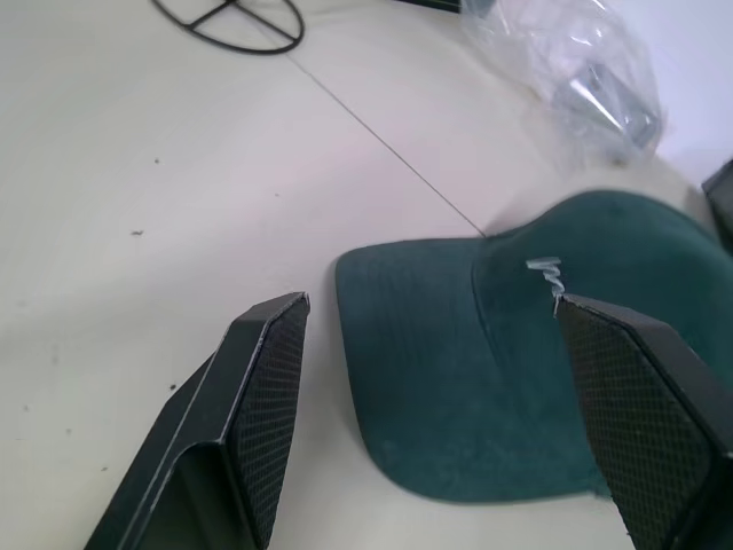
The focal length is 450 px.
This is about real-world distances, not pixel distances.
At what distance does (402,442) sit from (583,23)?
45.8cm

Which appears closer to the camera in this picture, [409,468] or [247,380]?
[247,380]

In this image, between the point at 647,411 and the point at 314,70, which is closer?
the point at 647,411

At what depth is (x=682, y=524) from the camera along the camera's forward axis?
0.06 metres

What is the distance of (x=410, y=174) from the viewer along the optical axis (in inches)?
13.13

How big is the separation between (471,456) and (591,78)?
1.400 feet

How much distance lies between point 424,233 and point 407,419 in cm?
14.4

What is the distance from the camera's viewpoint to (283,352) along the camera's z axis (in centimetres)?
8.1

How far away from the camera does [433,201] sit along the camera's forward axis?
326 millimetres

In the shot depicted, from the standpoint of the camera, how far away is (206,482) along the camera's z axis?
2.33 inches

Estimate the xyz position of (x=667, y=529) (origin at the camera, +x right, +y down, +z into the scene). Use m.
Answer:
(0.043, 0.035, 0.063)

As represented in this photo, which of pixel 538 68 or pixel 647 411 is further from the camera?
pixel 538 68

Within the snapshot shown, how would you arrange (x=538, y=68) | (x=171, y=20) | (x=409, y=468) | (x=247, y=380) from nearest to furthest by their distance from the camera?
(x=247, y=380) < (x=409, y=468) < (x=171, y=20) < (x=538, y=68)

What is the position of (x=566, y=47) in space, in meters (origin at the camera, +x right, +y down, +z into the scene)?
(0.207, -0.229, 0.452)

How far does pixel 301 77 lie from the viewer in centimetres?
34.1

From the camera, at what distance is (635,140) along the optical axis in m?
0.48

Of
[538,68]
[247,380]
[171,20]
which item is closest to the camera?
[247,380]

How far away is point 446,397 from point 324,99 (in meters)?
0.24

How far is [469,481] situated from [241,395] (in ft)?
0.50

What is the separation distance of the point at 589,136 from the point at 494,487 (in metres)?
0.42

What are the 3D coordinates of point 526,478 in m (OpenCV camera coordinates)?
(0.070, 0.087, 0.192)

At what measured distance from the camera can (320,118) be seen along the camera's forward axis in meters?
0.33

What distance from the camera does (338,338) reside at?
0.733 ft
